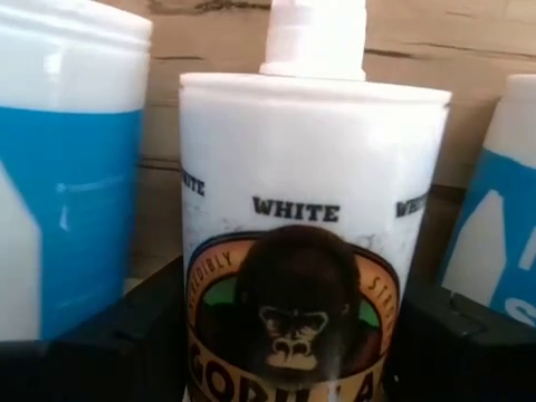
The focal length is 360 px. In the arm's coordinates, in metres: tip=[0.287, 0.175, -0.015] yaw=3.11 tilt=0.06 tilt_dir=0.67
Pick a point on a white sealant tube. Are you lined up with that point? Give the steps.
White sealant tube: at (313, 225)
Where the gripper would land: (282, 262)
Error right in the picture: about 0.002 m
Error up in the picture: about 0.034 m
Picture right, in the arm's axes = (cos(yaw), sin(yaw)) = (cos(3.11), sin(3.11)) = (-1.000, 0.032)
Picture up, in the arm's axes = (-sin(yaw), cos(yaw)) = (-0.032, -1.000)
Move = error right * picture right + error up * picture up = 0.002 * (-1.000, 0.032) + 0.034 * (-0.032, -1.000) = (-0.003, -0.034) m
Goal = tip + move = (0.287, 0.175) + (-0.003, -0.034) = (0.284, 0.141) m
Distance to move = sqrt((-0.003)^2 + (-0.034)^2) = 0.034 m
Lined up (within 0.02 m)? 0.034 >= 0.02, so no
